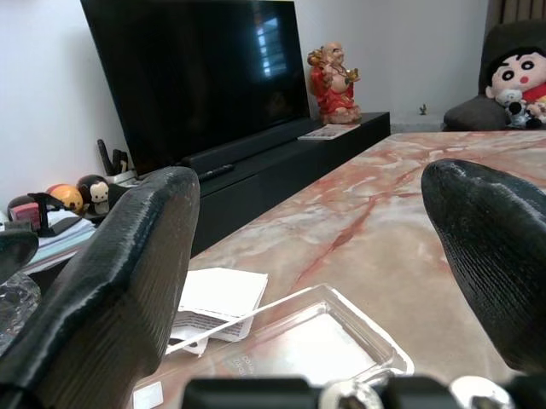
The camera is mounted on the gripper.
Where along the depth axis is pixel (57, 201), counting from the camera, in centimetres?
Close to 91.7 centimetres.
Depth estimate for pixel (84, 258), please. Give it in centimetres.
Looks like 6.0 centimetres.
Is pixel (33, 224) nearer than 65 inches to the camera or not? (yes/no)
Yes
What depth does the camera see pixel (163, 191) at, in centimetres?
Approximately 7.3 centimetres.
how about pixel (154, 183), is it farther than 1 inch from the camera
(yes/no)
Yes
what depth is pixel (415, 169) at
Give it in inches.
It's roughly 22.3 inches from the lens.
